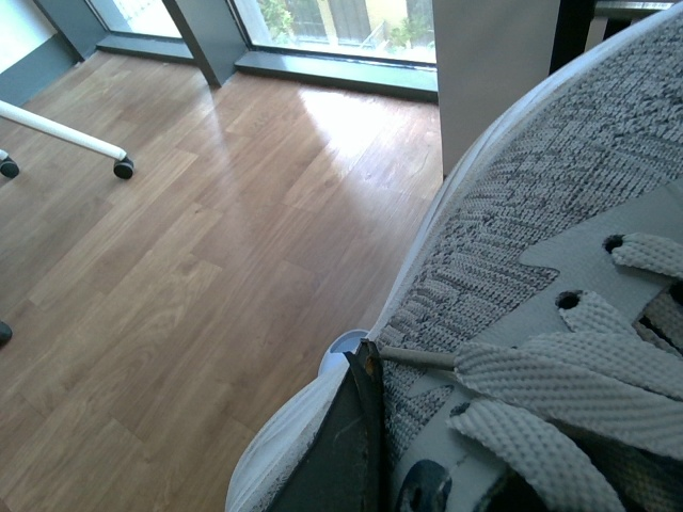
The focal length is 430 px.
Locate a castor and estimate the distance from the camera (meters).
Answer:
(124, 169), 1.405 meters

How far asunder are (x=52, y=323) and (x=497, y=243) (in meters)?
1.261

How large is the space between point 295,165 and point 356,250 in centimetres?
39.1

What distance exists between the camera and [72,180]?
149.3 cm

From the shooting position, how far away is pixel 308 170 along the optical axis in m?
1.194

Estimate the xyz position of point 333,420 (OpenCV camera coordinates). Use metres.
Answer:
(-0.002, 0.030, 0.079)

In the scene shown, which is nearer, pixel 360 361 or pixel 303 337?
pixel 360 361

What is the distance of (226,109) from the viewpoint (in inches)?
59.59

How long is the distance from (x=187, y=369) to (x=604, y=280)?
920mm

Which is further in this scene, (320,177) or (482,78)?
(320,177)

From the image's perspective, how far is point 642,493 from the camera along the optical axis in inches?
2.52

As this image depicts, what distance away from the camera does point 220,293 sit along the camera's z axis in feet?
3.257

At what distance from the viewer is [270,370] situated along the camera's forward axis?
83.6 cm

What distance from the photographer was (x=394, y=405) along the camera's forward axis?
82 mm

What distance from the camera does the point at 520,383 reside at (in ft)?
0.223

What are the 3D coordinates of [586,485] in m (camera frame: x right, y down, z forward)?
(0.037, 0.034, 0.063)

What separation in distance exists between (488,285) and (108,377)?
103.3cm

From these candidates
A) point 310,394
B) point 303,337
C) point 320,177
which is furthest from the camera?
point 320,177
